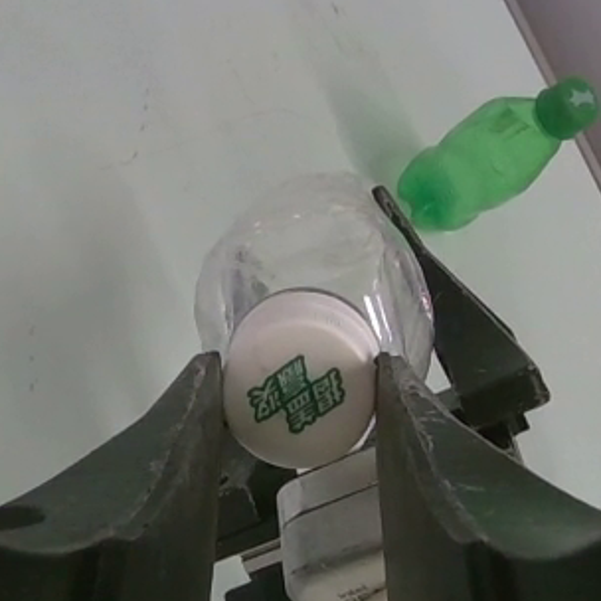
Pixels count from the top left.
Consider two statements: the green bottle at pixel (491, 157) is to the right of the white cap at pixel (301, 350), and the green bottle at pixel (491, 157) is to the left of the white cap at pixel (301, 350). Which statement holds, the first claim or the second claim?
Answer: The first claim
To crop this photo so the white cap at pixel (301, 350) is cut out but the green cap at pixel (566, 107) stays in, which side should be trimmed: right or left?
Answer: Left
When painting this scene from back to front, would the green cap at pixel (566, 107) be painted before the white cap at pixel (301, 350)?
Answer: Yes
With scissors working down from the picture's top, which of the white cap at pixel (301, 350) or the green cap at pixel (566, 107) do they reach first?
Answer: The green cap
If a sensor reports each object's distance from the lens in meters, which reading would be lower, the green bottle at pixel (491, 157) or the white cap at pixel (301, 350)?
Answer: The white cap
